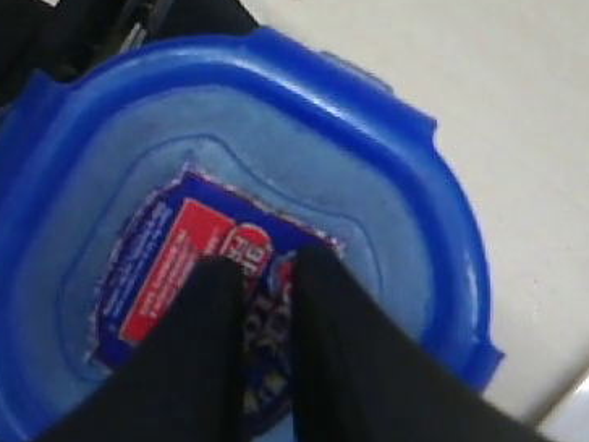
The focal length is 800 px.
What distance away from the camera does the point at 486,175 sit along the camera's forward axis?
300 millimetres

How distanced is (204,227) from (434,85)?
199 mm

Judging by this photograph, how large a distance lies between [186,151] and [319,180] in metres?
0.021

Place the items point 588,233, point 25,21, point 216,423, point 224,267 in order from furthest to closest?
point 588,233, point 25,21, point 224,267, point 216,423

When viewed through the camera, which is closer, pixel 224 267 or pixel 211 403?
pixel 211 403

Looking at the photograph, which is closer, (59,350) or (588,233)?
(59,350)

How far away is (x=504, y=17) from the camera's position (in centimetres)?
30.0

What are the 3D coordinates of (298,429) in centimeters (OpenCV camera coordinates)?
(0.0, 2.9, 11.7)

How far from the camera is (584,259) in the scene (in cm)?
29.8

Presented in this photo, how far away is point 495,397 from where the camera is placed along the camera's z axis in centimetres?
30.0

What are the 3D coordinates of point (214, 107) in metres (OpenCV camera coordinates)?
(-0.012, -0.017, 0.121)

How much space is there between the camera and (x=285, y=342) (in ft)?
0.406

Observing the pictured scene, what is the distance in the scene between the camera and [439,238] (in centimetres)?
12.5

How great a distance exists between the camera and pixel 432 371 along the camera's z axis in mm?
85

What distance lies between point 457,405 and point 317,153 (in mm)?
54

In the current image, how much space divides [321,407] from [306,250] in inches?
1.14

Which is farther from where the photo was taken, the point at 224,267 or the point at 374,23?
the point at 374,23

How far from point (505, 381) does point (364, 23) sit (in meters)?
0.140

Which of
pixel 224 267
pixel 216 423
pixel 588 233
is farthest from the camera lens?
pixel 588 233

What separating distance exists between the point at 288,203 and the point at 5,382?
0.050 metres

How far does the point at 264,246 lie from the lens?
4.81 inches

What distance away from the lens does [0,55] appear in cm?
15.5

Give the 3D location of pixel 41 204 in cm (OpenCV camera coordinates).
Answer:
(-3.9, -0.2, 12.0)
